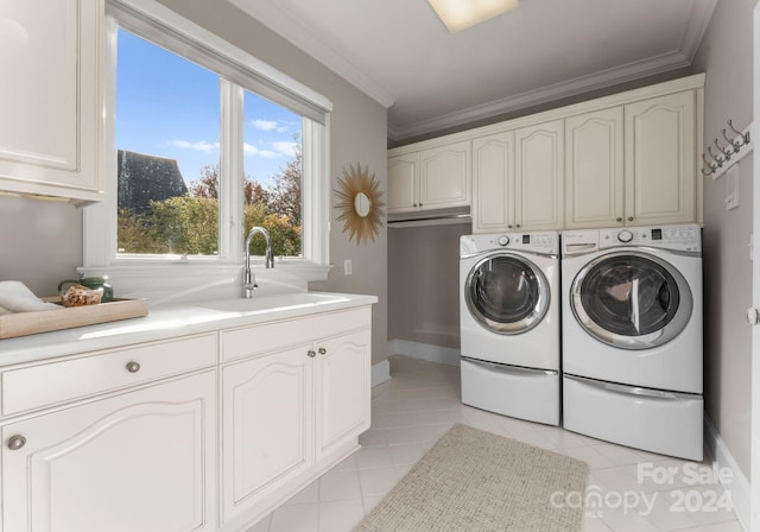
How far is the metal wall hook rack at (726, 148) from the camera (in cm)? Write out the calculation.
Endpoints: (749, 123), (707, 176)
True span ~ 31.9 cm
Span in pixels = sqrt((749 - 707)**2 + (176 - 123)**2) = 68 px
Focal length ~ 340 px
Distance from the camera = focal length * true span / span in pixels = 340 * 31.9 / 68 = 159.5 cm
